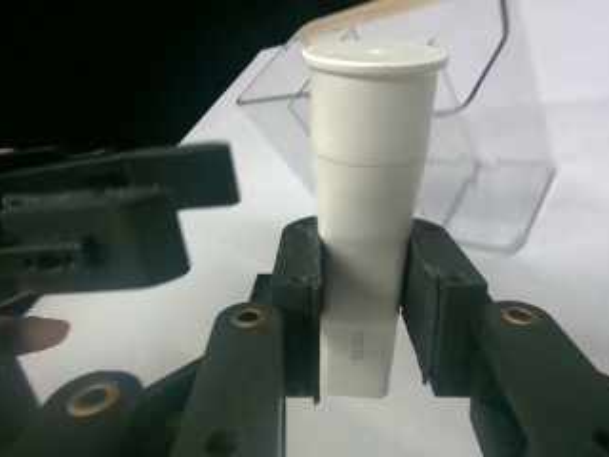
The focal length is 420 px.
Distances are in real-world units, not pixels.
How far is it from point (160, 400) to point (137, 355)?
276 mm

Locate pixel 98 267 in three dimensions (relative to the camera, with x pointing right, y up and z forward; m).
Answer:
(-0.054, -0.010, 0.111)

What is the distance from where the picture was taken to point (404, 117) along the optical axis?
0.235 ft

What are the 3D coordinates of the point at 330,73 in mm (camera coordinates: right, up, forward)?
(5, 27, 71)

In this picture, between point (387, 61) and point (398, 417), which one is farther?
point (398, 417)

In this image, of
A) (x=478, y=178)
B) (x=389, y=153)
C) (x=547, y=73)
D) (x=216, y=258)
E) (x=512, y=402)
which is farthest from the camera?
(x=216, y=258)

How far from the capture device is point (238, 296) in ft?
0.942

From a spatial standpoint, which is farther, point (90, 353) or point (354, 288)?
point (90, 353)

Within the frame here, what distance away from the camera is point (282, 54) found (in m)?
0.231

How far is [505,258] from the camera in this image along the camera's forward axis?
0.189m

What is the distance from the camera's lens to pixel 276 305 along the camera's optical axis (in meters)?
0.075

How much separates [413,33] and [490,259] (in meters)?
0.272

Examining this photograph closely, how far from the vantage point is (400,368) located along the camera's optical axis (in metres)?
0.185

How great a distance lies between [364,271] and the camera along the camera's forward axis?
8.9cm

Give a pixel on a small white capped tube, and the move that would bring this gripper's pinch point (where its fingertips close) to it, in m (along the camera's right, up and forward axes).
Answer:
[370, 191], offset (-0.002, 0.013, -0.033)

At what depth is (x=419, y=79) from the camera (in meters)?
0.068

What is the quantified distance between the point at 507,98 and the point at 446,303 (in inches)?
4.58

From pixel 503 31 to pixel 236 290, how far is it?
221mm
